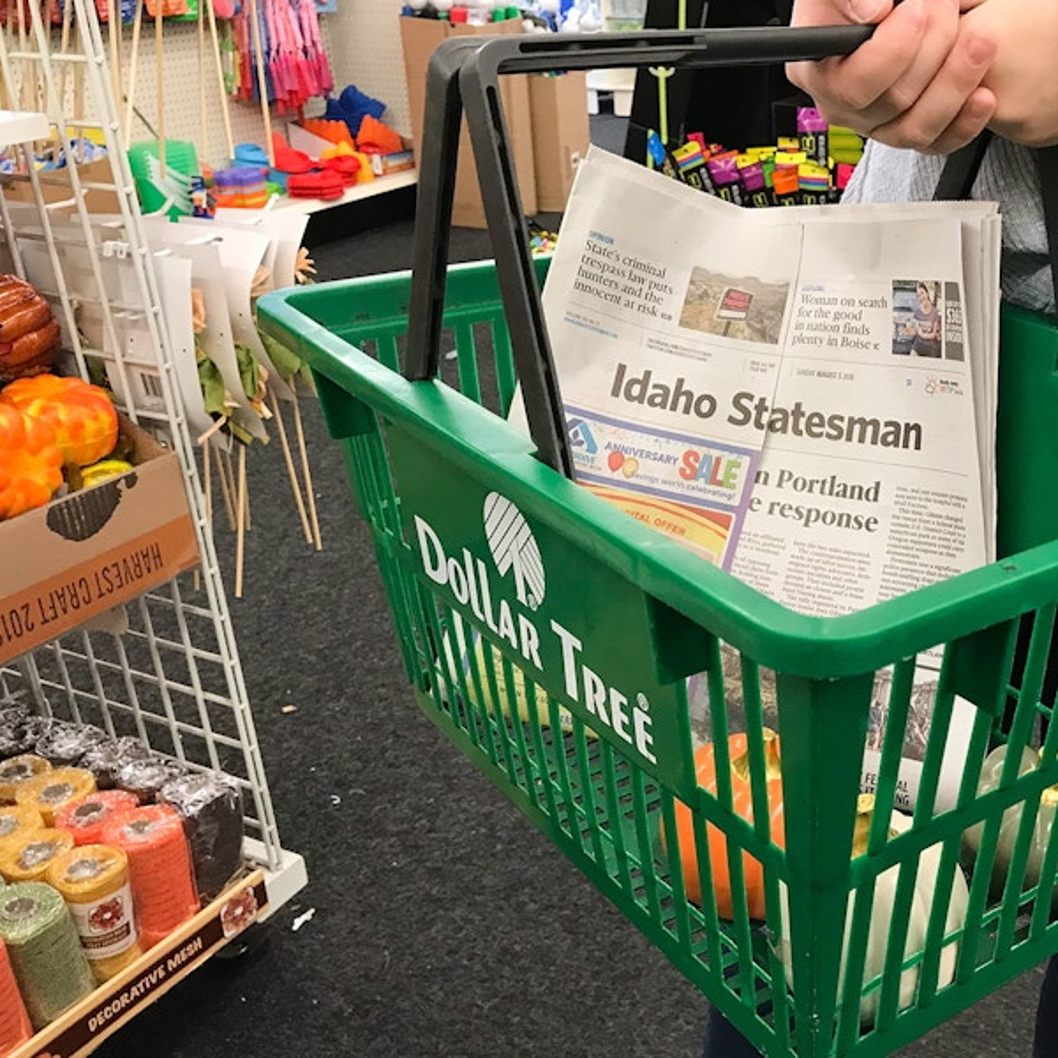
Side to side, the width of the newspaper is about 0.251 m.
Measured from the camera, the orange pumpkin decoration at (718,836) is 1.066 m away.
